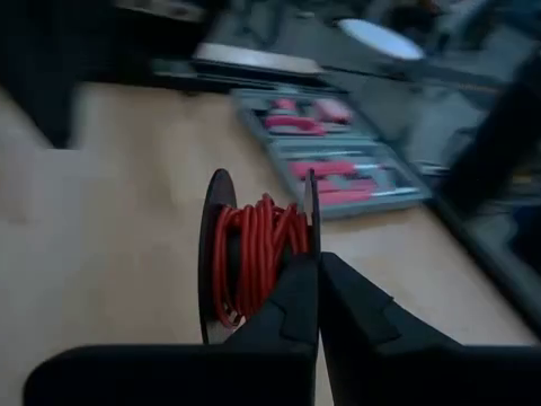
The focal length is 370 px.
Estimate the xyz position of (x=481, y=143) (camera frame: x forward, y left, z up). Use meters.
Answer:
(0.903, -0.532, 0.149)

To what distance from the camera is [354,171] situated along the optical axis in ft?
1.61

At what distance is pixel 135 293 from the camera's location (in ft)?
0.96

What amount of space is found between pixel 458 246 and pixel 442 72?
3.58 m

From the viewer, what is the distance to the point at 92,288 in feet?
0.94

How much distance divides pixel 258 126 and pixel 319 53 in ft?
9.93

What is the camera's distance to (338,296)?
0.248 ft

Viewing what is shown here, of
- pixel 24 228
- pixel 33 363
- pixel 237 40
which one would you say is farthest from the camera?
pixel 237 40

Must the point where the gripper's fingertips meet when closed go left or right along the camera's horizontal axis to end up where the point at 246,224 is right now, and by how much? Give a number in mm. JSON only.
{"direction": "left", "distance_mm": 22}

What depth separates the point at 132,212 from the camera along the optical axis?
13.89 inches

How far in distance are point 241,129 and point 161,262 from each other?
0.826 ft

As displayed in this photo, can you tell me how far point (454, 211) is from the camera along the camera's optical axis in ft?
1.63

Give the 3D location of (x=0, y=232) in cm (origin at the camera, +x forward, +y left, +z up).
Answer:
(29.7, 21.6, -2.4)

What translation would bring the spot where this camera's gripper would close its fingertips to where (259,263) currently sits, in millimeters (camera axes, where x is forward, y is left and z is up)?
(1, 17, 1)

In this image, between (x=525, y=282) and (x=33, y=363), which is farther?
(x=525, y=282)

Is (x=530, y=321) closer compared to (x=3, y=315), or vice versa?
(x=3, y=315)

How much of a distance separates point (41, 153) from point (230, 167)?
0.643 ft

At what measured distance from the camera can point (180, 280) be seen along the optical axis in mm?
316

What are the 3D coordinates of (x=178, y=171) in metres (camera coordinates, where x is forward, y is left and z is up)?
(0.414, 0.102, 0.035)

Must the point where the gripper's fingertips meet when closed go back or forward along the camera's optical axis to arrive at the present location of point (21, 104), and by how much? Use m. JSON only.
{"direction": "forward", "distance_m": 0.025}

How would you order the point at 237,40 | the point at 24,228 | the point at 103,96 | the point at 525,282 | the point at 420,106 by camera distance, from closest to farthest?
the point at 24,228 < the point at 103,96 < the point at 525,282 < the point at 237,40 < the point at 420,106

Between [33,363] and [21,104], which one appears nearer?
[21,104]

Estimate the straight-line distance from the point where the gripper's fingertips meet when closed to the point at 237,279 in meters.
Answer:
0.03

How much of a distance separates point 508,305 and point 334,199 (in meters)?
0.24

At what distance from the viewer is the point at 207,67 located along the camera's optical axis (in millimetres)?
581

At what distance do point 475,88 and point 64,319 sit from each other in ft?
13.17

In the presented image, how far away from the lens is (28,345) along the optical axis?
246 mm
